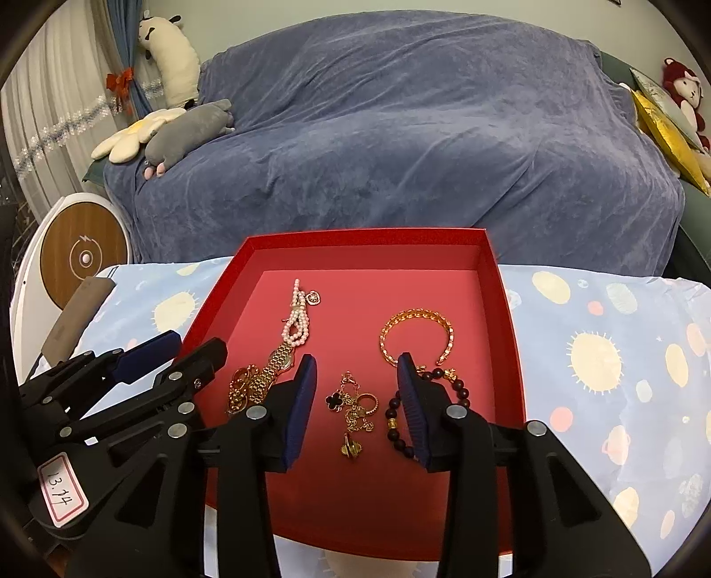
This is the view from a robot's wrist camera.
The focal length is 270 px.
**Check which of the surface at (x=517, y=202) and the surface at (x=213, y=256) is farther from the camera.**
surface at (x=213, y=256)

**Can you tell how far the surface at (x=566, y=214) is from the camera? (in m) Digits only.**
0.533

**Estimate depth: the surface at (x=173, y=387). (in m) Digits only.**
0.088

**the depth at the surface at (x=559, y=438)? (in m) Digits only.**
0.134

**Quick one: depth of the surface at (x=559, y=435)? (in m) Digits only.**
0.136

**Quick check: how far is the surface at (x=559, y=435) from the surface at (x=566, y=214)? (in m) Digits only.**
0.634

